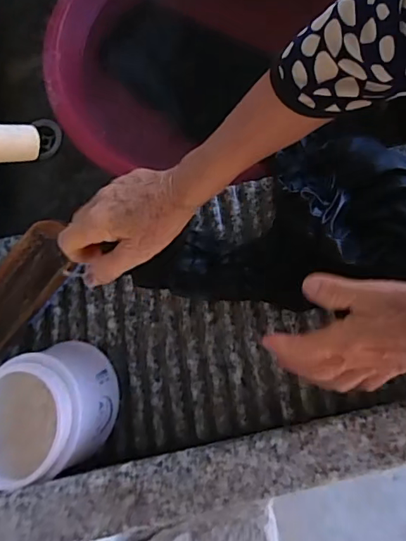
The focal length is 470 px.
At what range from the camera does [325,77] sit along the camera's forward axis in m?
0.289

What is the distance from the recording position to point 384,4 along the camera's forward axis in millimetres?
237

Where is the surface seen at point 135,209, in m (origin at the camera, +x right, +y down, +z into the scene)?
(-0.051, -0.053, 0.387)

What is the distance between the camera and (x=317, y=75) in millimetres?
290

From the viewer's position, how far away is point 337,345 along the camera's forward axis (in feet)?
1.179

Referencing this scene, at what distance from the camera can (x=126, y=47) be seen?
582 millimetres

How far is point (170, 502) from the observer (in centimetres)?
42.0

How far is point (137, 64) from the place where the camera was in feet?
1.956

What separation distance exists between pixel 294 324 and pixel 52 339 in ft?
0.789

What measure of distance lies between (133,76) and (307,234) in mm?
344

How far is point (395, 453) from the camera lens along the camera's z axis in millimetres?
393

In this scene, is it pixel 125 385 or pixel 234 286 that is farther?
pixel 125 385

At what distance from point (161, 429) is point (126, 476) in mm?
74

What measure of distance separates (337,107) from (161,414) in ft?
1.065

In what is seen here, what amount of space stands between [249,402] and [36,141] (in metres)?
0.292

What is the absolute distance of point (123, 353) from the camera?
1.699ft

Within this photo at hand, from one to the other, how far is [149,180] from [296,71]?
15.9 cm

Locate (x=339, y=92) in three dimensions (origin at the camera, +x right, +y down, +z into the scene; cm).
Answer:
(9.1, -11.7, 28.8)

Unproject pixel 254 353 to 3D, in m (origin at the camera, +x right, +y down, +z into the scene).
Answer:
(0.051, 0.065, 0.473)
